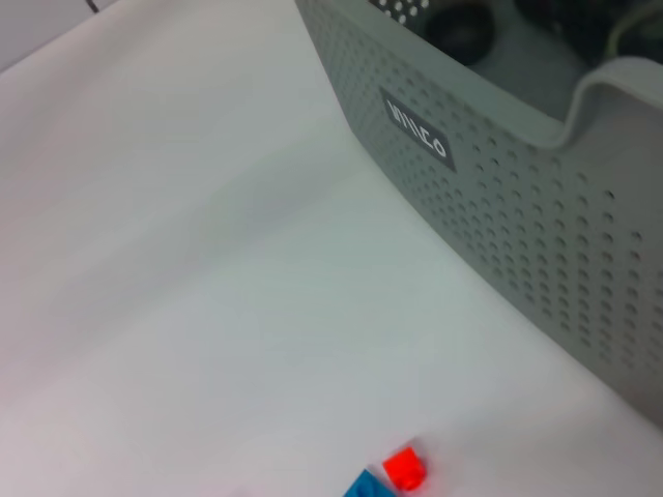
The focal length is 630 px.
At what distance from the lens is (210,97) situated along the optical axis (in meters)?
0.534

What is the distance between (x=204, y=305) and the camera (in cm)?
40.3

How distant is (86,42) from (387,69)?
0.510 m

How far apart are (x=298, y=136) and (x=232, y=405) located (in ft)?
0.686

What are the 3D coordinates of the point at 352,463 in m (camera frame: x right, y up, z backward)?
(0.007, -0.105, -0.311)

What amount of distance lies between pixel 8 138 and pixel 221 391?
0.396m

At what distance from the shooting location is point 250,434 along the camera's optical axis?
0.339 metres

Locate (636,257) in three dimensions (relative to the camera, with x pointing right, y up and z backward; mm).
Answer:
(90, -2, -191)

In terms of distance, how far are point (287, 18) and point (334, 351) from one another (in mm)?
345

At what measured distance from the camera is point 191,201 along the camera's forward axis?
0.465 m

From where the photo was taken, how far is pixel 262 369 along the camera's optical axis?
0.360 metres

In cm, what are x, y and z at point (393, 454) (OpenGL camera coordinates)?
(2.7, -9.9, -30.7)

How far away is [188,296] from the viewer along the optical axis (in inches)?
16.23

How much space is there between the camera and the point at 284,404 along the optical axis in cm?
34.3

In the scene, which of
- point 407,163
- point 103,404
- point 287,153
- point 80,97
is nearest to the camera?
point 407,163

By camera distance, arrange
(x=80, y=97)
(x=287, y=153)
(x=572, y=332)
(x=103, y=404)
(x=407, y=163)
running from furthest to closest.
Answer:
(x=80, y=97)
(x=287, y=153)
(x=103, y=404)
(x=407, y=163)
(x=572, y=332)

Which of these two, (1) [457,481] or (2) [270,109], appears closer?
(1) [457,481]

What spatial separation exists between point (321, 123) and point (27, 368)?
26.5 centimetres

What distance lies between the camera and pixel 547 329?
0.979 feet

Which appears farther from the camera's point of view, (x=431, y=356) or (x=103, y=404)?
(x=103, y=404)

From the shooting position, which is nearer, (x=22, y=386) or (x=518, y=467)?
(x=518, y=467)

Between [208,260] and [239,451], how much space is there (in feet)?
0.457

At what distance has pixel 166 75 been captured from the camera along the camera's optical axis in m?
0.578
